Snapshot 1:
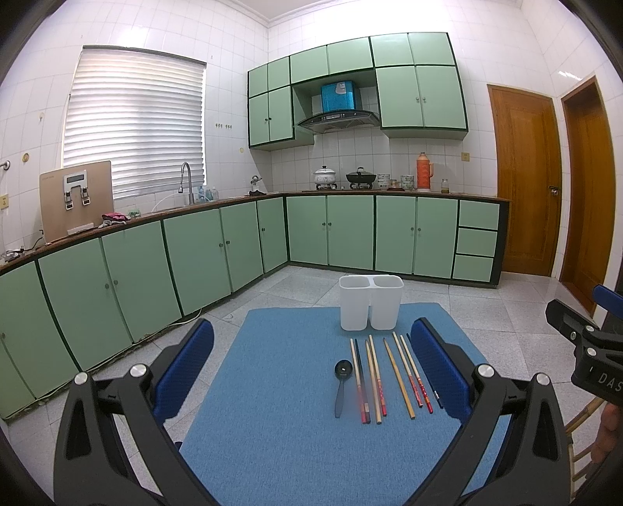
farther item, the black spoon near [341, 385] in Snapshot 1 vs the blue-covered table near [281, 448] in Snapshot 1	The black spoon.
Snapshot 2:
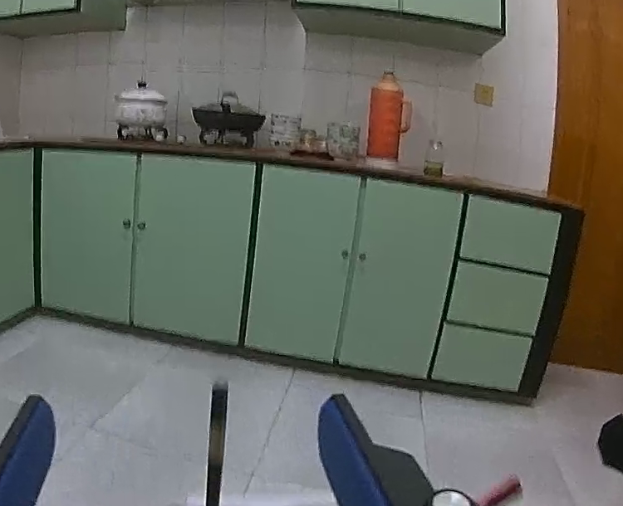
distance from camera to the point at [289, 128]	1.8 metres.
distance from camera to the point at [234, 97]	2.0 metres.
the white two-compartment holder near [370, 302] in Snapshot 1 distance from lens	0.5 metres.
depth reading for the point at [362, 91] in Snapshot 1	2.2 metres.
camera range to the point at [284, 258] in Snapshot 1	2.5 metres.
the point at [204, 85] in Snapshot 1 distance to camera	1.8 metres.
